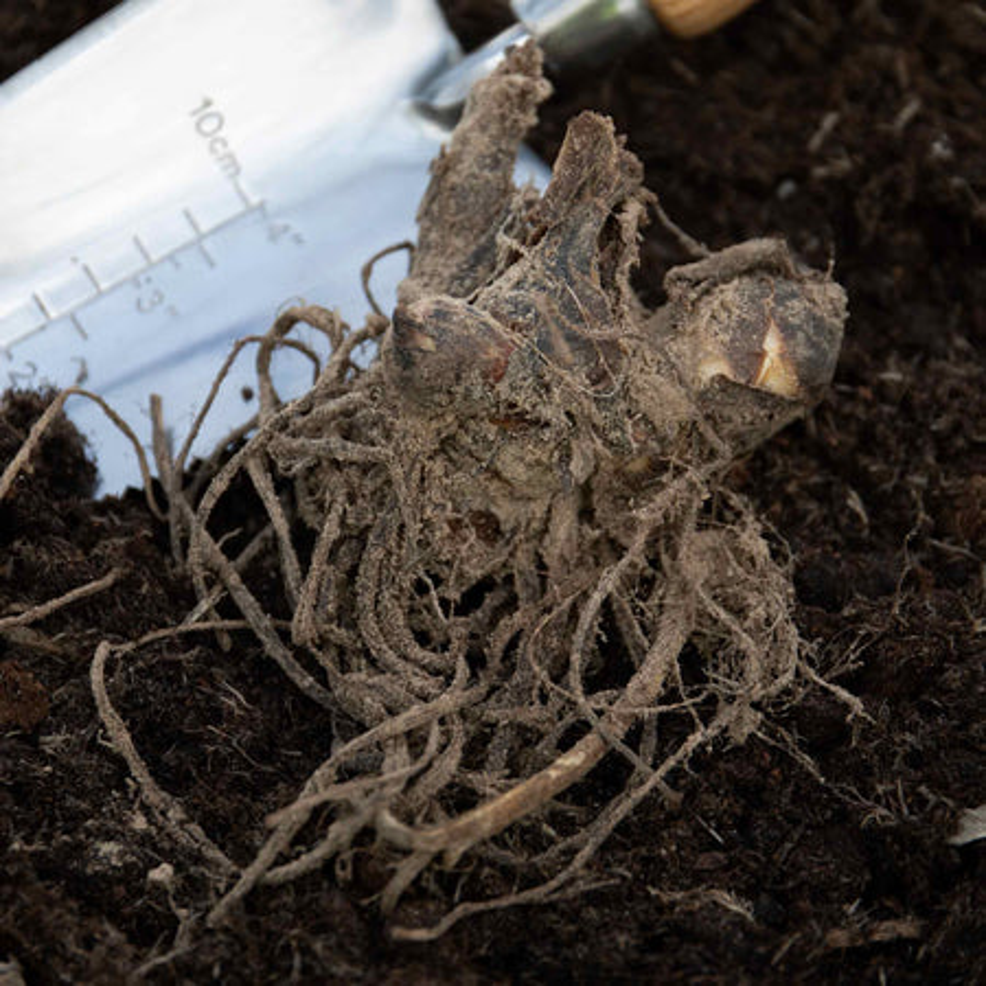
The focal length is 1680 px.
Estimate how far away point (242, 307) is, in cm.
33.9
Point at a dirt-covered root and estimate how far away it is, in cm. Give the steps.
Position in the image: (516, 522)
Edge pixels: (384, 903), (634, 161)
Apparent size = √((634 − 384)² + (903 − 161)²) = 783 px
Actual size ≈ 13.2 cm
Distance from the camera = focal length × actual size ÷ apparent size = 1680 × 13.2 ÷ 783 = 28.3 cm
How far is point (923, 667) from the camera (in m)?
0.286
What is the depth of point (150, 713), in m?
0.276
